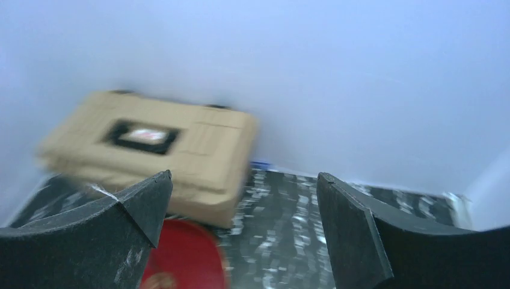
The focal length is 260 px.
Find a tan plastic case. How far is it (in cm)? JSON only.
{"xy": [206, 159], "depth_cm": 50.9}
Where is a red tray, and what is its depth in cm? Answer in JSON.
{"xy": [184, 264], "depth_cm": 58.7}
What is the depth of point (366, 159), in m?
0.666
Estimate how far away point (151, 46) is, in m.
0.575
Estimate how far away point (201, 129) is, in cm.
56.2
